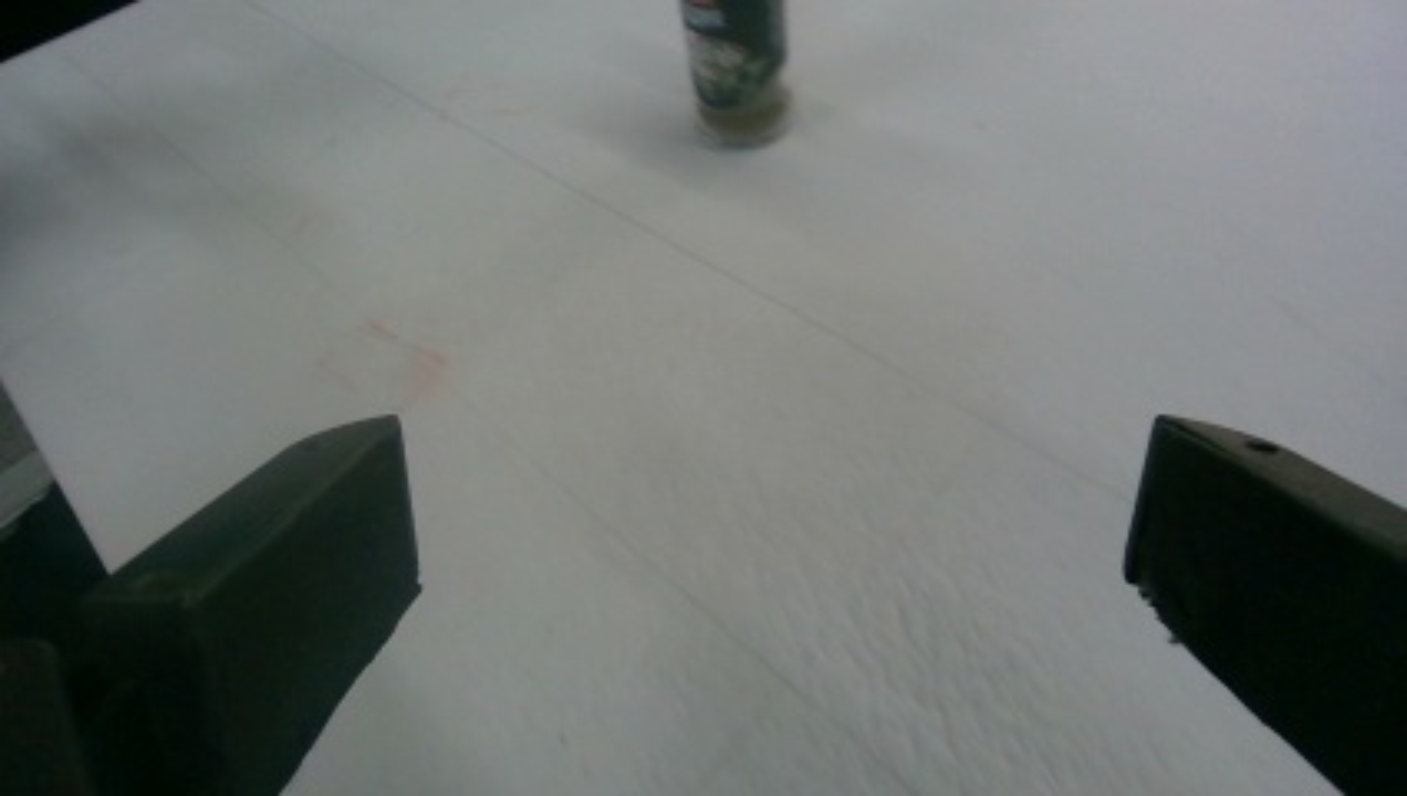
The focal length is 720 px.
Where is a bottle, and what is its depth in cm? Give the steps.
Location: (741, 67)
Endpoints: (692, 74), (781, 69)
Size in pixels = √((781 - 692)² + (74 - 69)²) = 89 px
Real size ≈ 3.3 cm
Distance = focal length · real size / size in pixels = 720 · 3.3 / 89 = 26.7 cm
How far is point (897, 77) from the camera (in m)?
0.304
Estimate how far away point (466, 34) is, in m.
0.371
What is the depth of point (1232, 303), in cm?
21.9
